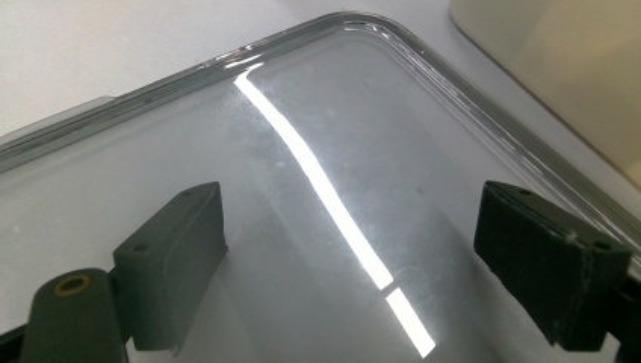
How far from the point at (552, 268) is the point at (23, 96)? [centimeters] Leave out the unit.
18.9
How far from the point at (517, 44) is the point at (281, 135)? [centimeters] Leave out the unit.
10.2
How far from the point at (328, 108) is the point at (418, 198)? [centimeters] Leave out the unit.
5.1
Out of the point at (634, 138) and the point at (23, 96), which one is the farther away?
point at (23, 96)
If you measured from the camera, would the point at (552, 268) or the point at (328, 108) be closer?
point at (552, 268)
